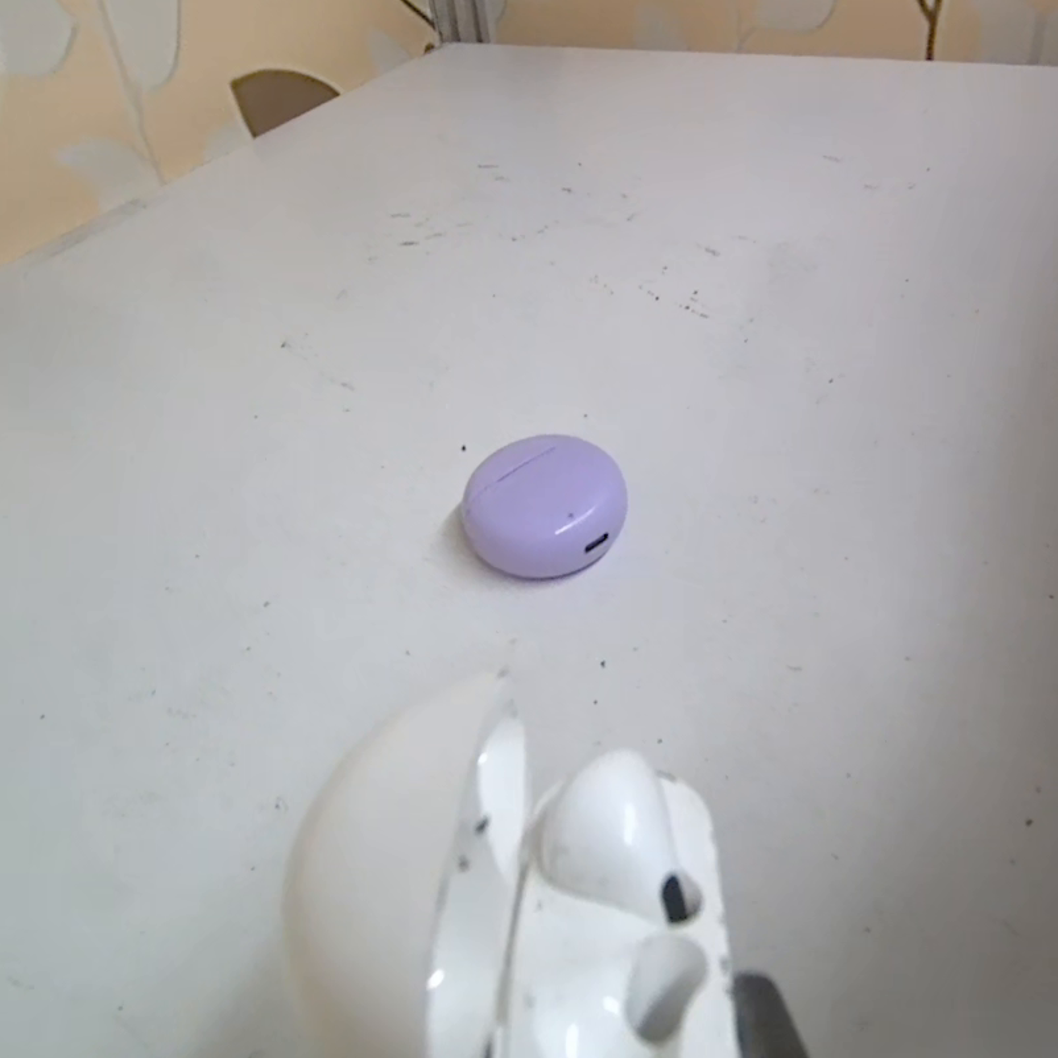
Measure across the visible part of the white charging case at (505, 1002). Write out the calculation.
Actual size: about 3.4 cm
Edge pixels: (306, 1023), (730, 979)
Size in the image = sqrt((730 - 306)^2 + (1023 - 979)^2) = 426 px
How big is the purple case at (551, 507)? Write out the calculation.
Actual size: about 4.8 cm
Edge pixels: (462, 507), (625, 507)
Size in the image = 625 - 462 = 163 px
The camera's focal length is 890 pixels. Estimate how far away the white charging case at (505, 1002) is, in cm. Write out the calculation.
Depth = focal length * actual size / size in the image = 890 * 3.4 / 426 = 7.1 cm
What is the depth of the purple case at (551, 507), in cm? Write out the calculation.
Depth = focal length * actual size / size in the image = 890 * 4.8 / 163 = 26.2 cm
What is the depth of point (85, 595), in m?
0.275
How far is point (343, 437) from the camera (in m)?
0.324
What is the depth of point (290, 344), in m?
0.380
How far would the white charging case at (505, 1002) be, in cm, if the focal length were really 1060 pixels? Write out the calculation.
Depth = focal length * actual size / size in the image = 1060 * 3.4 / 426 = 8.5 cm
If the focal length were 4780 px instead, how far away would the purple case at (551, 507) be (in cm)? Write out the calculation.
Depth = focal length * actual size / size in the image = 4780 * 4.8 / 163 = 140.8 cm
